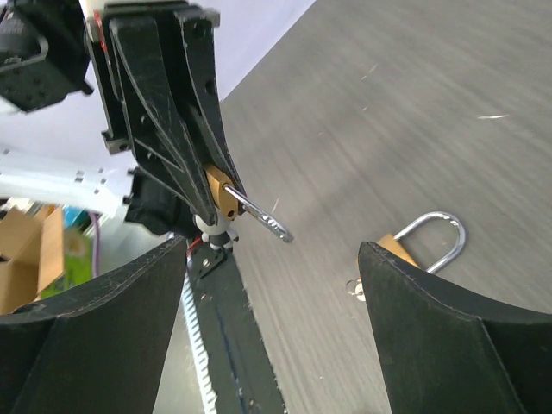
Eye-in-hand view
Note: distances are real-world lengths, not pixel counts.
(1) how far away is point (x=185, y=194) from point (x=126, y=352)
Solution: Approximately 14.6cm
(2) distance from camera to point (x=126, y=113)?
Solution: Approximately 21.1cm
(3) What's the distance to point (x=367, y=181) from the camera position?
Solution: Approximately 42.3cm
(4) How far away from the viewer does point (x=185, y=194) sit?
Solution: Approximately 22.7cm
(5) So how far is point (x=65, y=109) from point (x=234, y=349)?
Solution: Approximately 57.1cm
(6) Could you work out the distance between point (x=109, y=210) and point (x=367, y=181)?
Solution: Approximately 35.1cm
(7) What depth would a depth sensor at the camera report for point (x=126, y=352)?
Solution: Approximately 9.0cm
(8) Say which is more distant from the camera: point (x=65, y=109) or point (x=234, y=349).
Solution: Point (x=65, y=109)
